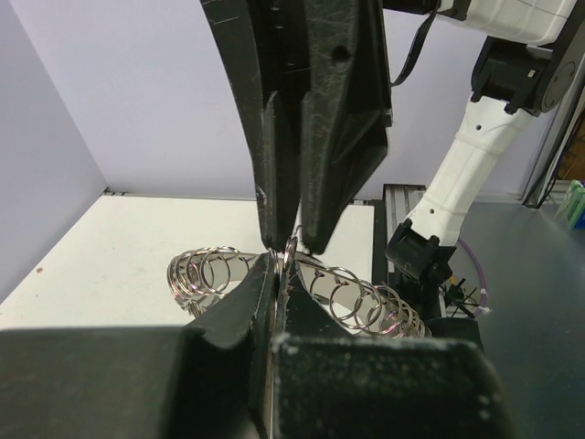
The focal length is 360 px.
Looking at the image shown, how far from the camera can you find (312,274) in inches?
6.09

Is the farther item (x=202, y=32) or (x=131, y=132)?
(x=131, y=132)

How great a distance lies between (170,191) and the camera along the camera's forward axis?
956mm

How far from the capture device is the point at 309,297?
0.099m

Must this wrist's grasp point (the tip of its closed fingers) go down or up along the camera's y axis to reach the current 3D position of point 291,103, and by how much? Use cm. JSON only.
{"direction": "up", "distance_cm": 7.5}

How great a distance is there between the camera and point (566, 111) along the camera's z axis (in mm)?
621

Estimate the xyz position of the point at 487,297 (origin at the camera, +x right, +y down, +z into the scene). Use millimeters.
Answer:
(325, 122, 589)

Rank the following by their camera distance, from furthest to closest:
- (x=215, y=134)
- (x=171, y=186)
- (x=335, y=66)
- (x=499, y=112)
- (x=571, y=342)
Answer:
(x=171, y=186), (x=215, y=134), (x=571, y=342), (x=499, y=112), (x=335, y=66)

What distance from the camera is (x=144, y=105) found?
79.6 cm

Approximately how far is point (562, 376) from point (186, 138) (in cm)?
81.7

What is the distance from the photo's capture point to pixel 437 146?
29.51 inches

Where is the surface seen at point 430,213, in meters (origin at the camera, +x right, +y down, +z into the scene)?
(0.190, -0.014, 0.489)

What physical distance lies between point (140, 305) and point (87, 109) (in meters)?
0.490

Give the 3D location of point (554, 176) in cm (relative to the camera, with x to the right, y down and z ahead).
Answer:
(51.9, -9.4, 69.9)

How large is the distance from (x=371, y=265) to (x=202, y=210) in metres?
0.413

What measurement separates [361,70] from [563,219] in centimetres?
76.0

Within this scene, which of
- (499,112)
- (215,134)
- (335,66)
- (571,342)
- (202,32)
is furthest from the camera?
(215,134)

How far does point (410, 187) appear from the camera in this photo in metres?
0.829

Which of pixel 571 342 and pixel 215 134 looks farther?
pixel 215 134

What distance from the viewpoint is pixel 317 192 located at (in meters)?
0.146

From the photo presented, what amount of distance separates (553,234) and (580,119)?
21.2 cm

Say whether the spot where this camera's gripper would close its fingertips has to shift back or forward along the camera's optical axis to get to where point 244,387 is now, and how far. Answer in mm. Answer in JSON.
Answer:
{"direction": "back", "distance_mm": 95}

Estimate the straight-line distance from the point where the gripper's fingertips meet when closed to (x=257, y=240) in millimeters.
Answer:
606

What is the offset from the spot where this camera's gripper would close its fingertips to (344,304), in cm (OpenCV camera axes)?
(2.9, 1.9, 1.1)

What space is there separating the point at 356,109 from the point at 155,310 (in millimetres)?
591

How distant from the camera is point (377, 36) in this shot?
144mm
